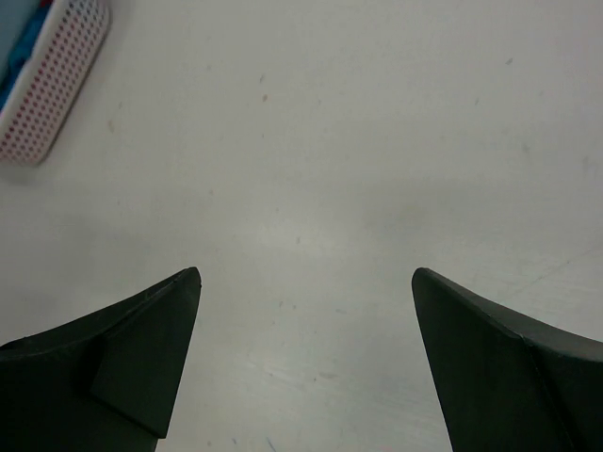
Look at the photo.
depth of the point at (89, 200) (cm) ... 52.5
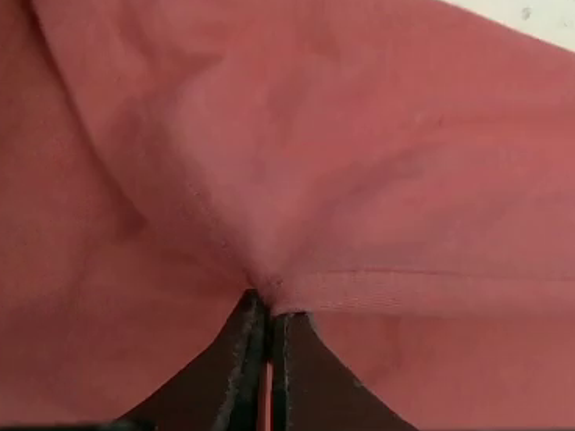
depth of the point at (314, 141) (cm) ... 23.0
